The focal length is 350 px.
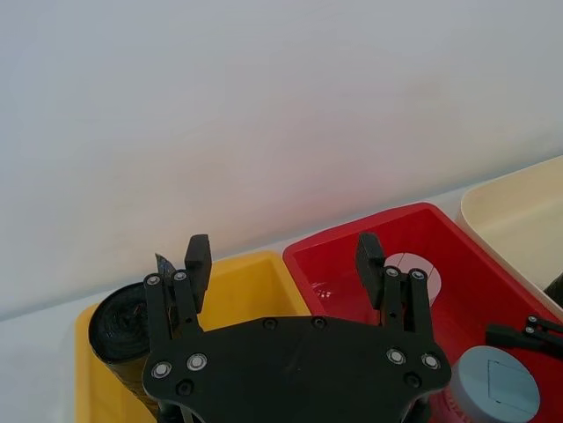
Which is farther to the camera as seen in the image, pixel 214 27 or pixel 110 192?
pixel 110 192

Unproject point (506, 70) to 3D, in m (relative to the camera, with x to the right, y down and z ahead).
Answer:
(0.264, -0.170, 0.404)

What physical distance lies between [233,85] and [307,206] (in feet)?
0.591

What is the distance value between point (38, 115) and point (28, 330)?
9.02 inches

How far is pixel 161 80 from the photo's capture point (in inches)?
11.13

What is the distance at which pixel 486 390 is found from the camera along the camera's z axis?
226 millimetres

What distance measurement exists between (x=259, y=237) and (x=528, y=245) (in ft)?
1.087

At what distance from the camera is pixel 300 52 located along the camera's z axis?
30.8 cm

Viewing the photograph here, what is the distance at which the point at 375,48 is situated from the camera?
0.329 m

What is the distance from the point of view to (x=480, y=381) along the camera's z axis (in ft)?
0.755

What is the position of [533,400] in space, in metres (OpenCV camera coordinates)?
(0.161, 0.119, 0.221)

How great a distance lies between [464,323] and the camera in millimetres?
347

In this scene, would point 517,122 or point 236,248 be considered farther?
point 517,122

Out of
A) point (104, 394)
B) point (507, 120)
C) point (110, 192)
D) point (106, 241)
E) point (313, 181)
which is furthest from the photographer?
point (507, 120)

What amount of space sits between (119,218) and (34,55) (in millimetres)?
159

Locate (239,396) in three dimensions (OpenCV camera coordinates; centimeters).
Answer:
(-1.1, 4.6, 8.7)

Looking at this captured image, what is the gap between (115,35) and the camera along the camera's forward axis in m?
0.252

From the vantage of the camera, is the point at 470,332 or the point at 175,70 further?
the point at 470,332

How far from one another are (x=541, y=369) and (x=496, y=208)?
198mm

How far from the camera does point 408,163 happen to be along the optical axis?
44.6 cm

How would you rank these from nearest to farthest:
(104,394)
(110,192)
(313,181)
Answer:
(104,394) < (110,192) < (313,181)

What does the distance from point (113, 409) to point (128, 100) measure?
25.0 cm

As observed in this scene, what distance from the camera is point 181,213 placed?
374mm
